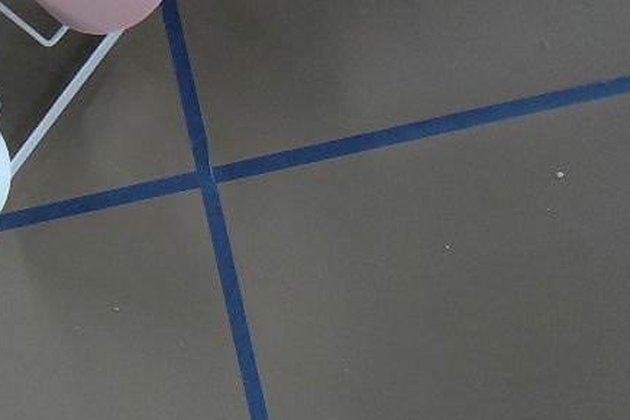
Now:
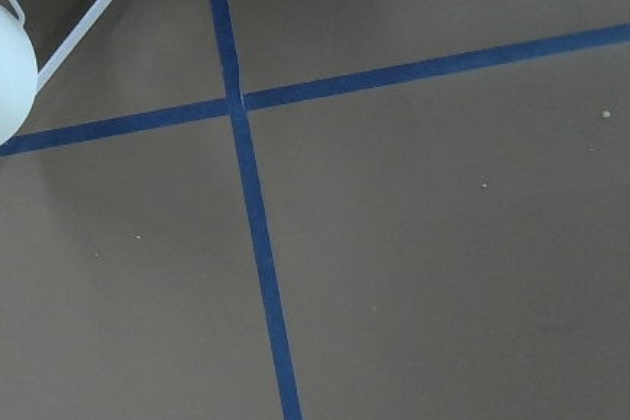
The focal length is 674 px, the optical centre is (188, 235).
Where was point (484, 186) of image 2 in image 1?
[446, 247]
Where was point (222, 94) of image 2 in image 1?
[192, 168]
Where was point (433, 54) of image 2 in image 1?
[392, 123]
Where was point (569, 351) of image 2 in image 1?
[537, 403]
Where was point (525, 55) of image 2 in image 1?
[479, 121]
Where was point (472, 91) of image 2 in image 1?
[431, 157]
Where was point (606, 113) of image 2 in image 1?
[560, 174]
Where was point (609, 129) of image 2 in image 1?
[563, 189]
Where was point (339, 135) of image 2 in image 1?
[306, 203]
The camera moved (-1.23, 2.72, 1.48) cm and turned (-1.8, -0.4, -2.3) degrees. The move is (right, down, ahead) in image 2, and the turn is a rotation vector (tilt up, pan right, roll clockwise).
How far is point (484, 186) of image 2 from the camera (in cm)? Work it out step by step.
In image 1: (446, 247)
Lens distortion: small
Corrected for the turn = (446, 247) rotated by (1.8, 0.4, 2.3) degrees = (451, 236)
Disparity in y = 236 - 186 = 50 px
Pixels from centre = 236 - 235 = 1 px
Depth = (focal length · move down - pixels from centre · move ahead) / disparity = (674 · 2.72 - 1 · 1.48) / 50 = (1833.28 - 1.48) / 50 = 1831.8 / 50 = 36.6 cm
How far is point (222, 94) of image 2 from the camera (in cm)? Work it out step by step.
In image 1: (192, 168)
Lens distortion: small
Corrected for the turn = (192, 168) rotated by (1.8, 0.4, 2.3) degrees = (200, 147)
Disparity in y = 147 - 94 = 53 px
Pixels from centre = 147 - 235 = -88 px
Depth = (focal length · move down - pixels from centre · move ahead) / disparity = (674 · 2.72 - (-88) · 1.48) / 53 = (1833.28 - (-130.24)) / 53 = 1963.52 / 53 = 37.0 cm
